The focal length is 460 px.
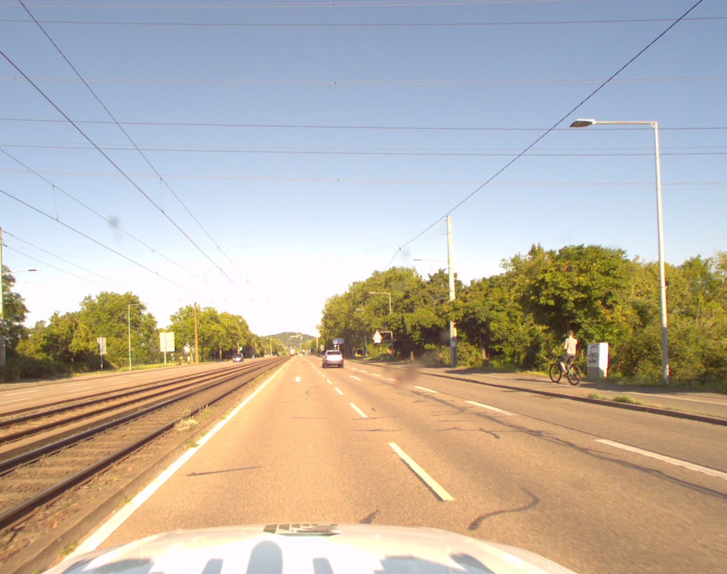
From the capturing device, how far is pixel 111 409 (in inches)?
505

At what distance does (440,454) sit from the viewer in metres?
6.67

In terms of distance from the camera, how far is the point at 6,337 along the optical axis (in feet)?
108

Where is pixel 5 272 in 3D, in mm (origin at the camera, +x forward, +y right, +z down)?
(32174, -27848, -1322)

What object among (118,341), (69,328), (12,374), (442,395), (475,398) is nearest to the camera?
(475,398)

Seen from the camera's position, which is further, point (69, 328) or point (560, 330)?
point (69, 328)

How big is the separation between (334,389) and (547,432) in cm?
1054

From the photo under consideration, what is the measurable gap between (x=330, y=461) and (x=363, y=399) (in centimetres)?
809

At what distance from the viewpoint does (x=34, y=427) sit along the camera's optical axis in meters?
9.80

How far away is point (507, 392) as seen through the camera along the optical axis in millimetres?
16550

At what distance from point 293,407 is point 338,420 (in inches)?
111

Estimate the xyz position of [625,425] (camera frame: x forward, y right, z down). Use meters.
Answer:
(9.37, 4.97, 2.68)

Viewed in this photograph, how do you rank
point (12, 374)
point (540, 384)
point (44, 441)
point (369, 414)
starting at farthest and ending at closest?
1. point (12, 374)
2. point (540, 384)
3. point (369, 414)
4. point (44, 441)

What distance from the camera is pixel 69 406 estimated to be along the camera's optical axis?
43.1 feet

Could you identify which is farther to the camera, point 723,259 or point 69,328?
point 723,259

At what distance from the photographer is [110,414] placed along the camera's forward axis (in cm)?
1080

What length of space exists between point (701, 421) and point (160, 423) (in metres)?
11.7

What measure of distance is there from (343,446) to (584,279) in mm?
14843

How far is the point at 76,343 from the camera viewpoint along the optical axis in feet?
136

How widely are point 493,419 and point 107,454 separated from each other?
772 cm

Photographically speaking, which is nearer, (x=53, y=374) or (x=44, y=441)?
(x=44, y=441)

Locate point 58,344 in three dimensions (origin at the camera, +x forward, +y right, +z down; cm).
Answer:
(4143, -3064, 552)

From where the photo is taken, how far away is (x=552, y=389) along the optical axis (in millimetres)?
16034
